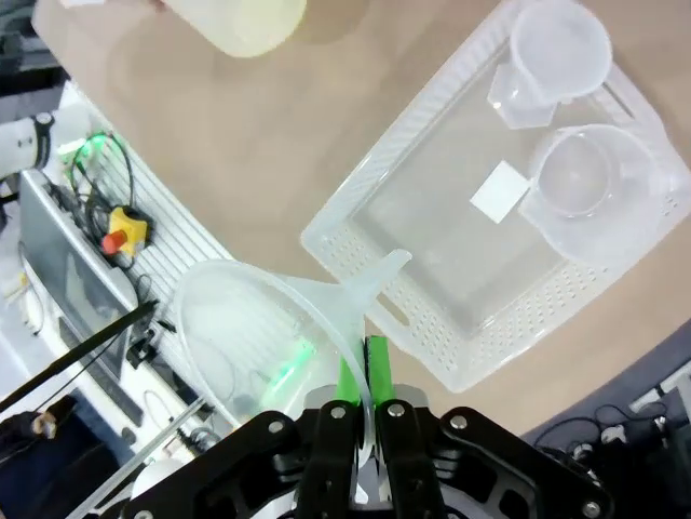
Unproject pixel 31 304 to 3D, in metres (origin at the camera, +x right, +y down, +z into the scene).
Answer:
(-1.088, 0.130, 1.024)

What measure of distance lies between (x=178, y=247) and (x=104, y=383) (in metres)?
0.625

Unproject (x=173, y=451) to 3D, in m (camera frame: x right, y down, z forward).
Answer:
(-0.489, 0.515, 0.931)

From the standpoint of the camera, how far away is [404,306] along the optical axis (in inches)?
15.27

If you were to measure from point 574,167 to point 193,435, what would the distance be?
3.162 ft

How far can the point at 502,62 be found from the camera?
30.6cm

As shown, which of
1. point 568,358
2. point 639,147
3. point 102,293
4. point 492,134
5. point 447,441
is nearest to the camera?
point 447,441

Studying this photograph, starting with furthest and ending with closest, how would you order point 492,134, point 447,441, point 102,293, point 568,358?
point 102,293 > point 568,358 > point 492,134 > point 447,441

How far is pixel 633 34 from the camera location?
9.62 inches

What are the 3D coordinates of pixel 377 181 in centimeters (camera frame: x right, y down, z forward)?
(2.9, -8.6, 38.8)

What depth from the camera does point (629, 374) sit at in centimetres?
120.0

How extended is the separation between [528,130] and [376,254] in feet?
0.660

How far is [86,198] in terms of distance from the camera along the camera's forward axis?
0.764 m

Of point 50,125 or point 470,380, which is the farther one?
point 50,125

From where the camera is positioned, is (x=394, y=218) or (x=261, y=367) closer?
(x=261, y=367)

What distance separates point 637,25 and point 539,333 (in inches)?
12.07

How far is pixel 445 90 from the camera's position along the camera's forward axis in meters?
0.296

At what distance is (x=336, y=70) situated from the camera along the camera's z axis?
1.204 ft

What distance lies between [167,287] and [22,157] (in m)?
0.440

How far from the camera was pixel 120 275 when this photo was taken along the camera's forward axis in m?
0.807

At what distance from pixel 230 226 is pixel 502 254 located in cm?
32.8

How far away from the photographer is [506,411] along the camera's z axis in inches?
16.82
